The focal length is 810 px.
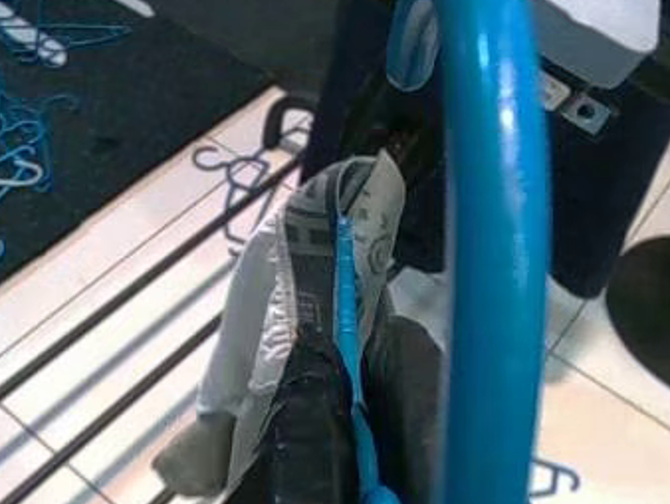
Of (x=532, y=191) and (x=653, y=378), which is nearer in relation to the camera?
(x=532, y=191)

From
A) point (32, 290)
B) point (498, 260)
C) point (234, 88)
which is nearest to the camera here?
point (498, 260)

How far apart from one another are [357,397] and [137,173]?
118.0cm

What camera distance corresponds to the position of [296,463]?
70 mm

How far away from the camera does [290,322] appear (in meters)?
0.134

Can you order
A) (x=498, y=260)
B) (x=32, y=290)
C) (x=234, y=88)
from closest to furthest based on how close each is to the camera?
(x=498, y=260) < (x=32, y=290) < (x=234, y=88)

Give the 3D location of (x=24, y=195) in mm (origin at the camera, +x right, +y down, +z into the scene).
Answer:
(-453, -82, 1142)

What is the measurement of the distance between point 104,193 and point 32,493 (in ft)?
1.520

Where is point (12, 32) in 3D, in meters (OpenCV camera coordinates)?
(-0.559, -0.380, 1.366)

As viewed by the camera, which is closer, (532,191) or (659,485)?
(532,191)

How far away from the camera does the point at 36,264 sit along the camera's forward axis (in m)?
1.085

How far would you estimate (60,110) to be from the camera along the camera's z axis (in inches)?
50.01

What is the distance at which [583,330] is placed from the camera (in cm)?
126.1

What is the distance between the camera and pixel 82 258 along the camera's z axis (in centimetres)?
111.0

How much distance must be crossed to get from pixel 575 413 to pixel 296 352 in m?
1.139

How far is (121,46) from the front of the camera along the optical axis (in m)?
1.404

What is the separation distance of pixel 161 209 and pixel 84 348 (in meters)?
0.265

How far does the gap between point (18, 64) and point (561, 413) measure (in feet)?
3.346

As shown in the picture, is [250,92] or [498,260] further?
[250,92]

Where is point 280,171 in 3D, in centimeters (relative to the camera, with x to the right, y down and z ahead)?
(-8.8, -12.6, 128.1)

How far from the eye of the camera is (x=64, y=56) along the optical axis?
53.26 inches

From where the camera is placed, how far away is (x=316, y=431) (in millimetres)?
74
